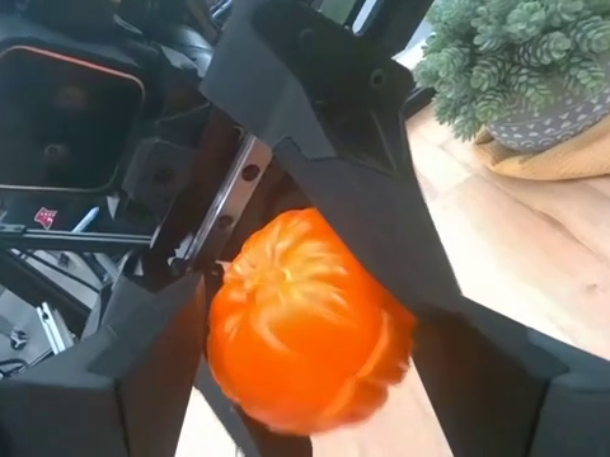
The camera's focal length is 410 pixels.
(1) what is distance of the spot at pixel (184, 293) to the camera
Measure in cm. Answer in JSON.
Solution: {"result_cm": 8.4}
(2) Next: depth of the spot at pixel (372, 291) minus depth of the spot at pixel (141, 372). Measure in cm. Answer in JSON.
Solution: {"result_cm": 3.2}
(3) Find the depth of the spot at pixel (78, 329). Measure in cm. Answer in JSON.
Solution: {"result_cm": 57.4}
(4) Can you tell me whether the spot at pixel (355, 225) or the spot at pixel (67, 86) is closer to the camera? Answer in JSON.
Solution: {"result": "spot at pixel (355, 225)"}
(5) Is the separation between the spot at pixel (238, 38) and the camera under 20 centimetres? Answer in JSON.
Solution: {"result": true}
